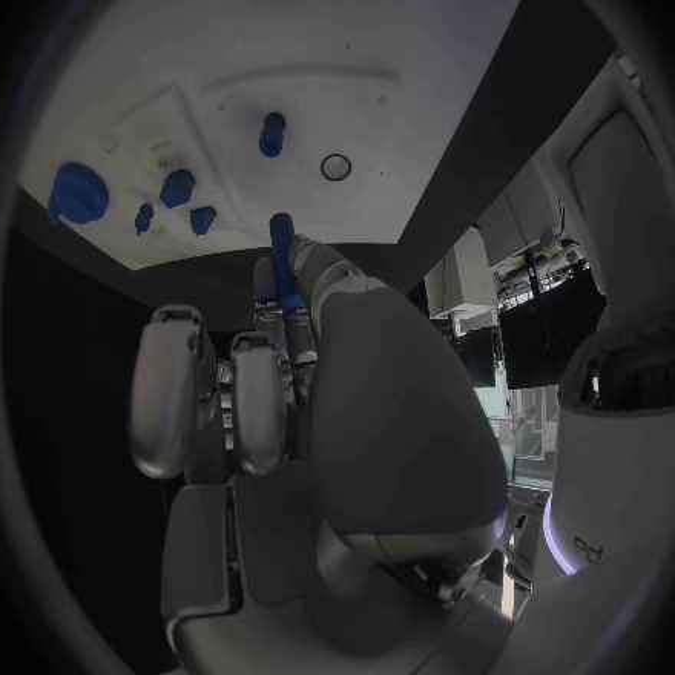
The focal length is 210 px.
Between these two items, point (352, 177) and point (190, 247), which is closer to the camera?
point (352, 177)

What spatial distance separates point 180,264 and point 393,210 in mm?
282

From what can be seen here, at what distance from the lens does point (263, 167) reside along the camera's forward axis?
12.5cm

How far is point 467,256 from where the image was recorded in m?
1.37

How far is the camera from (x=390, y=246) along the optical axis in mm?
256

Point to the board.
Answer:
(421, 54)

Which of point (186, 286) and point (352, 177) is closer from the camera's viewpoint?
point (352, 177)

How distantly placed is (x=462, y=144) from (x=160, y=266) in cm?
36.8

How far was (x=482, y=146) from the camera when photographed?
0.11 metres

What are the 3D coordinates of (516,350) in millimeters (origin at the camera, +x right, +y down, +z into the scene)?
(975, 64, 872)

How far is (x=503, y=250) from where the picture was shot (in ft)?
2.55

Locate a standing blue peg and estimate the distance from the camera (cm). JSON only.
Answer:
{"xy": [270, 131], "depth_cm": 8.8}

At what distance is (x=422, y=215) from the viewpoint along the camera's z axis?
19.9cm

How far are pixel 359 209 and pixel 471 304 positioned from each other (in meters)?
1.50

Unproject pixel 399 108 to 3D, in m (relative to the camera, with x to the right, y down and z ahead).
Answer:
(0.038, -0.113, 0.093)

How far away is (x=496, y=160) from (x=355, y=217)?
142mm

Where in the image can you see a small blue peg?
(283, 252)

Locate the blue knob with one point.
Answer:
(77,190)

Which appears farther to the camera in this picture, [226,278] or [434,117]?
[226,278]

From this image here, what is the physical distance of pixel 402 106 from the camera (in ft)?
0.30

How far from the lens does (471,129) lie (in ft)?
0.33
